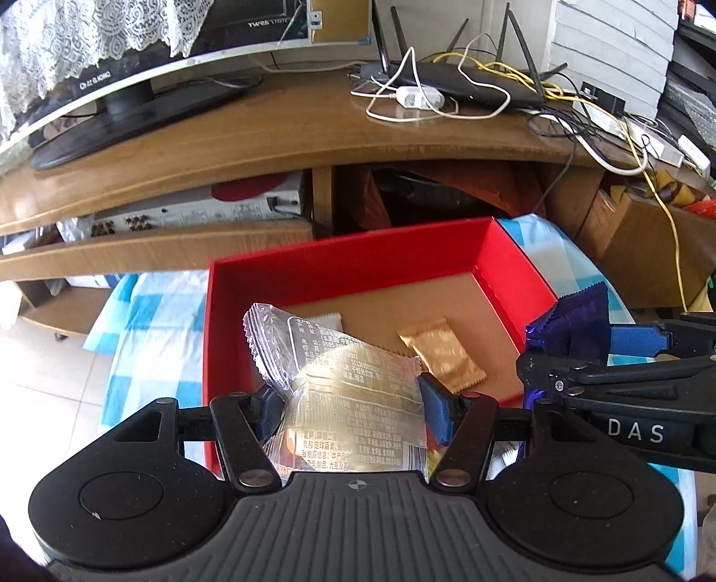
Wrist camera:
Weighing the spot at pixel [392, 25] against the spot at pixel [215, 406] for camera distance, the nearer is the spot at pixel [215, 406].
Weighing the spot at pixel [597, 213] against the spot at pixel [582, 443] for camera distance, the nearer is the spot at pixel [582, 443].
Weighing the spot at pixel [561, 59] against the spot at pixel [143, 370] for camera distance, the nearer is the spot at pixel [143, 370].
